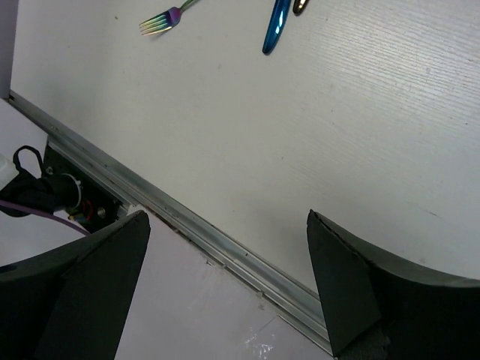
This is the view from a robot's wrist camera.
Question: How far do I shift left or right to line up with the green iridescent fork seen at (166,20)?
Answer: Left 9.8 centimeters

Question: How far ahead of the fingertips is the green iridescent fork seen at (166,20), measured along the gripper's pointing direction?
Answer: 34.6 centimeters

